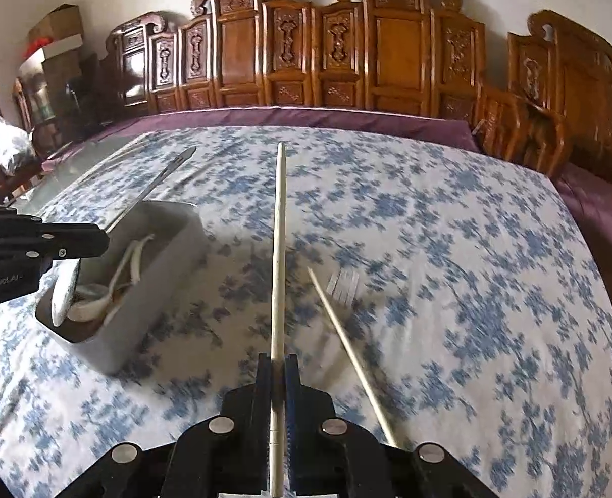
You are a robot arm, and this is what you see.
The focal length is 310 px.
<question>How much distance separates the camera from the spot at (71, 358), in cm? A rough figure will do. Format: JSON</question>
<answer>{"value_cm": 25}</answer>
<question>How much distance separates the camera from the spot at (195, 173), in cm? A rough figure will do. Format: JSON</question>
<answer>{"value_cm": 54}</answer>
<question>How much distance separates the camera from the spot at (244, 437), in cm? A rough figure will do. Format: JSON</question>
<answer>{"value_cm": 7}</answer>
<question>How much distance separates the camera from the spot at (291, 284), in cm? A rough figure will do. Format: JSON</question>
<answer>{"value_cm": 32}</answer>
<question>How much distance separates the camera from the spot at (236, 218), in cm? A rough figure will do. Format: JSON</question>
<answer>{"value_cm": 41}</answer>
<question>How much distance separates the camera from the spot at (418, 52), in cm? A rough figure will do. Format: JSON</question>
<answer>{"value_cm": 100}</answer>
